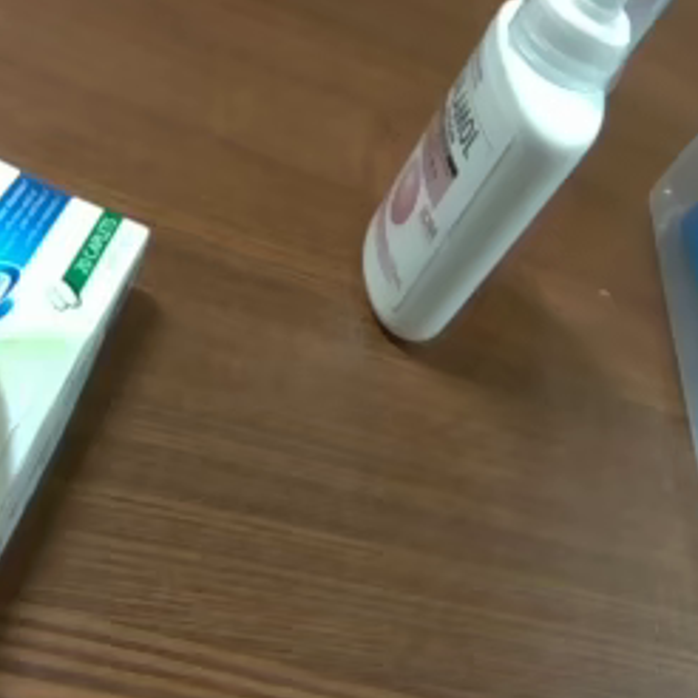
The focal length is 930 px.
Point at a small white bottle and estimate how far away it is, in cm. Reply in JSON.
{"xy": [517, 120], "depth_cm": 23.3}
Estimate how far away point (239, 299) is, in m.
0.281
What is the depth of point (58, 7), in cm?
31.8
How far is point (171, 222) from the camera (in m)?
0.285
